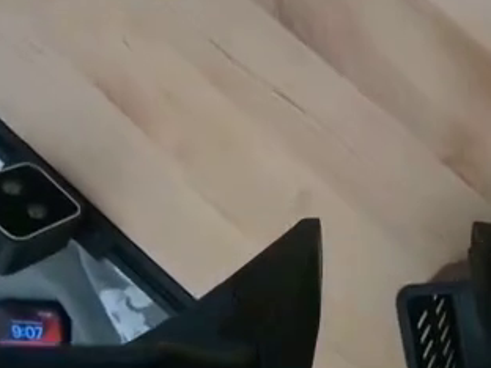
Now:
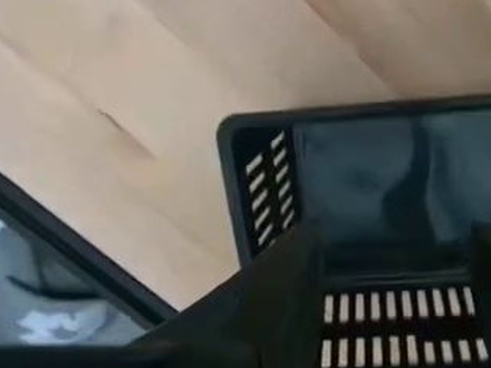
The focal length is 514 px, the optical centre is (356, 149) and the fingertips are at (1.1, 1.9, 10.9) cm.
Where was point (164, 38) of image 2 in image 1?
[341, 207]
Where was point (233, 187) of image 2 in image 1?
[410, 346]
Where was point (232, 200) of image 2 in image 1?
[409, 357]
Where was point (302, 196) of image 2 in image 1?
[461, 351]
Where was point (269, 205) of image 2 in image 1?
[434, 355]
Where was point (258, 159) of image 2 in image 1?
[424, 315]
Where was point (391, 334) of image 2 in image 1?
out of view
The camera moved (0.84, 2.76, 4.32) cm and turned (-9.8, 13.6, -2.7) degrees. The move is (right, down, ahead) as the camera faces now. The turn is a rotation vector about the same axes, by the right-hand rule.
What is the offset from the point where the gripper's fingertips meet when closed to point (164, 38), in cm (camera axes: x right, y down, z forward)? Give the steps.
Match in image 1: (341, 207)
Lens distortion: small
With the camera's turn undone = (341, 207) rotated by (9.8, -13.6, 2.7) degrees = (215, 115)
Parallax in y = 115 - 38 = 77 px
Pixels from centre = 115 - 149 = -34 px
Depth = (focal length * move down - pixels from centre * move ahead) / parallax = (514 * 2.76 - (-34) * 4.32) / 77 = (1418.64 - (-146.88)) / 77 = 1565.52 / 77 = 20.3 cm
Right of the camera = (x - centre x) * depth / focal length = (164 - 356) * 20.3 / 514 = -7.6 cm
Down from the camera = (y - centre y) * depth / focal length = (38 - 149) * 20.3 / 514 = -4.4 cm
From the fingertips = (right, down, depth) - fingertips = (-7.6, -4.4, 20.3) - (1.1, 1.9, 10.9) = (-8.7, -6.3, 9.4) cm
Between the fingers? no
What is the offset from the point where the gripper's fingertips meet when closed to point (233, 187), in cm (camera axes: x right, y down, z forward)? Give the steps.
Match in image 1: (410, 346)
Lens distortion: small
With the camera's turn undone = (410, 346) rotated by (9.8, -13.6, 2.7) degrees = (281, 250)
Parallax in y = 250 - 187 = 63 px
Pixels from centre = 250 - 149 = 101 px
Depth = (focal length * move down - pixels from centre * move ahead) / parallax = (514 * 2.76 - 101 * 4.32) / 63 = (1418.64 - 436.32) / 63 = 982.32 / 63 = 15.6 cm
Right of the camera = (x - centre x) * depth / focal length = (233 - 356) * 15.6 / 514 = -3.7 cm
Down from the camera = (y - centre y) * depth / focal length = (187 - 149) * 15.6 / 514 = 1.2 cm
From the fingertips = (right, down, depth) - fingertips = (-3.7, 1.2, 15.6) - (1.1, 1.9, 10.9) = (-4.8, -0.7, 4.7) cm
Between the fingers? no
